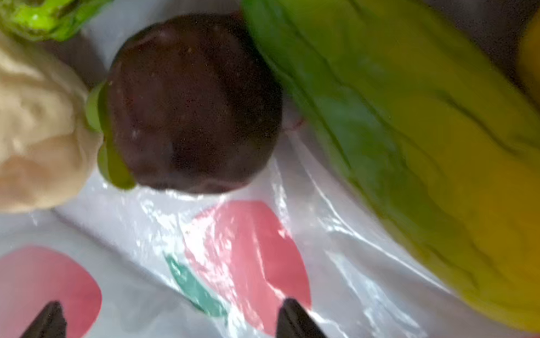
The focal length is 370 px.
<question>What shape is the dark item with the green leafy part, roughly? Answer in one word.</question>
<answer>Round</answer>
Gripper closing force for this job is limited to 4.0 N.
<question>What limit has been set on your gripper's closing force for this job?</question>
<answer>My gripper's closing force is limited to 4.0 N.</answer>
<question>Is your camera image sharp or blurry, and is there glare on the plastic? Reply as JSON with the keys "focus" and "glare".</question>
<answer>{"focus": "blurry", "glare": true}</answer>
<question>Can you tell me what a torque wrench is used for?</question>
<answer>A torque wrench is used to tighten a bolt or nut to a specific torque.</answer>
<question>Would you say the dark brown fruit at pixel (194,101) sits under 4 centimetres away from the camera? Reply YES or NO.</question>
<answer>NO</answer>
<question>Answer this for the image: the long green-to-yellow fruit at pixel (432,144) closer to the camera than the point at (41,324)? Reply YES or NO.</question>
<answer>NO</answer>
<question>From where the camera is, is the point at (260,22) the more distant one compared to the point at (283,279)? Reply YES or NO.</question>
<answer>NO</answer>
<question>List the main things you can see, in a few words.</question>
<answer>Dark round fruit, long green-yellow fruit, cream-coloured item, printed plastic sheet</answer>
